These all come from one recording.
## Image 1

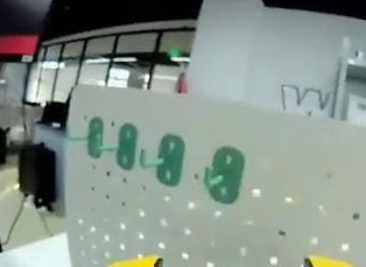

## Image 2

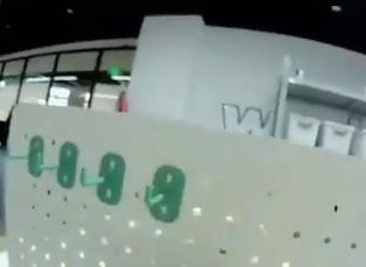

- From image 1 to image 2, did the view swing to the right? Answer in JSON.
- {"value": "yes"}
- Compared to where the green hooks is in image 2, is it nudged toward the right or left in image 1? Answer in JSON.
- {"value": "right"}
